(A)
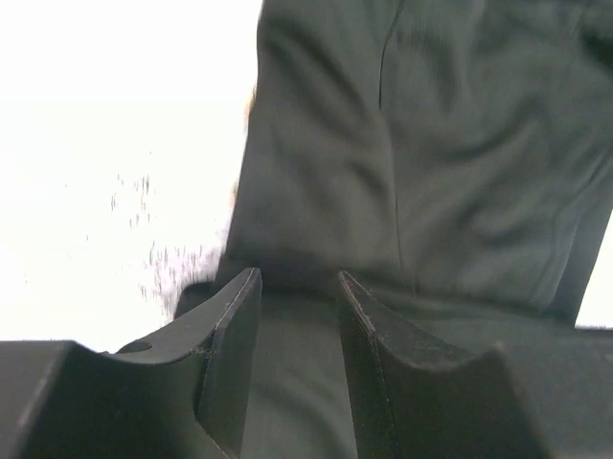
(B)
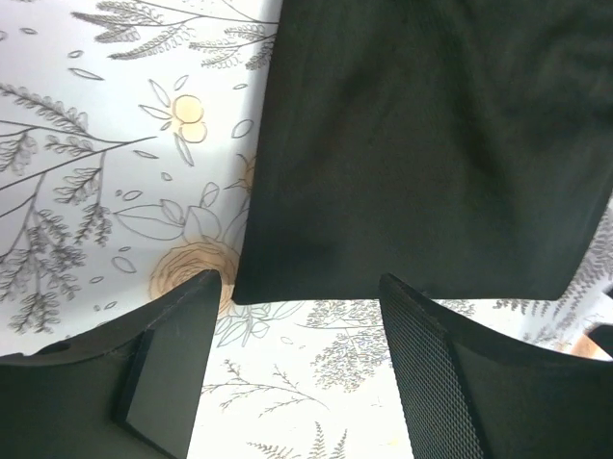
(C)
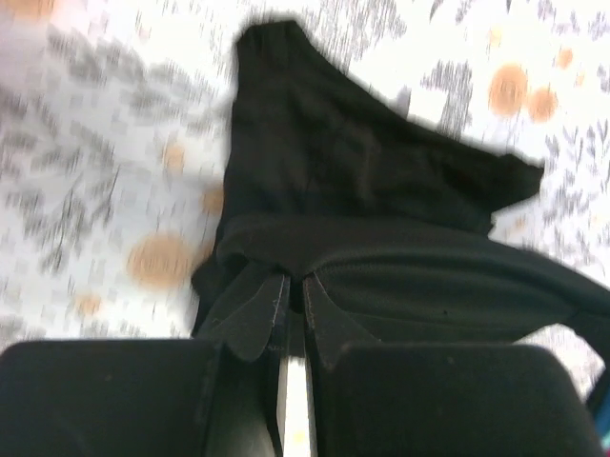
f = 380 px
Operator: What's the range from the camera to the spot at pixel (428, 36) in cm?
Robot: 25.7 cm
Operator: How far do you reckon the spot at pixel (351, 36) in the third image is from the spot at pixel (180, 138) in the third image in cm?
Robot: 12.7 cm
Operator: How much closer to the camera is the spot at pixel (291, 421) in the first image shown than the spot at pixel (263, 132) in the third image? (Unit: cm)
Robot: 3.6 cm
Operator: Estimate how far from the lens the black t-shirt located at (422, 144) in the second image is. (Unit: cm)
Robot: 18.5 cm
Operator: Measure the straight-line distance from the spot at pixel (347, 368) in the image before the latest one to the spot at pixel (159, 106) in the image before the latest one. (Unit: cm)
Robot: 17.2 cm
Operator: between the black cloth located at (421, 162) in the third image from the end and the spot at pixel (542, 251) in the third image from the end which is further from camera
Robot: The spot at pixel (542, 251) in the third image from the end
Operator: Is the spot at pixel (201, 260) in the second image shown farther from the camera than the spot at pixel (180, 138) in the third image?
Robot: No
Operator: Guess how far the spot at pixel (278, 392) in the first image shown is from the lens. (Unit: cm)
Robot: 19.4 cm
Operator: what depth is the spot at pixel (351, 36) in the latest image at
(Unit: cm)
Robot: 24.0 cm
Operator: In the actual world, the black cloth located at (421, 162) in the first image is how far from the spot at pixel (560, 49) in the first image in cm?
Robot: 9.6 cm
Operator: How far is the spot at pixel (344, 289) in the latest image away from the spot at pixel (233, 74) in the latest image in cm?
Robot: 14.4 cm
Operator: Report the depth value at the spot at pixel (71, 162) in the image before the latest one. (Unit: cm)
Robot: 12.7 cm
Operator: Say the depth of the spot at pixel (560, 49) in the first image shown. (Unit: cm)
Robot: 19.5 cm
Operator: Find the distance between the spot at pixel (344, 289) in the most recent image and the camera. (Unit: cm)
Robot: 18.3 cm
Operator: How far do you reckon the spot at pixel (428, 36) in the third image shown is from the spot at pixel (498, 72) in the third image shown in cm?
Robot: 6.9 cm
